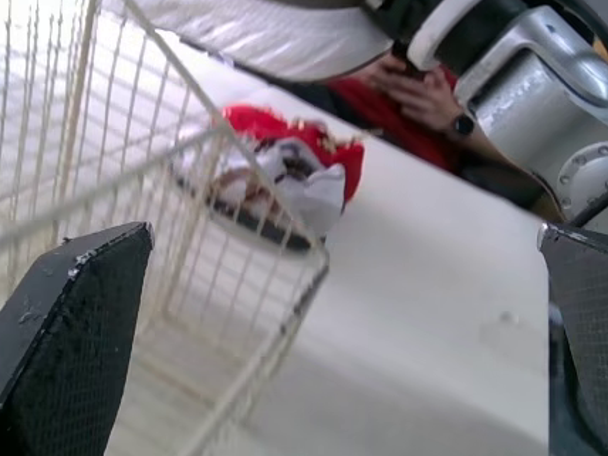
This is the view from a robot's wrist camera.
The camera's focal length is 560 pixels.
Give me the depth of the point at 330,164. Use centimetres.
Roughly 46.1 cm
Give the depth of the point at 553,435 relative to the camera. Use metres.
Roughly 0.382 m
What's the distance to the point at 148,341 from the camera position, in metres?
Roughly 0.309 m
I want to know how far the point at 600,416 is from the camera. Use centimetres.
Roughly 8.5 cm
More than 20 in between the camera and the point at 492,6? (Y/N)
N
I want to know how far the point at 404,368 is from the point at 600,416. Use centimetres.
Roughly 29.2 cm
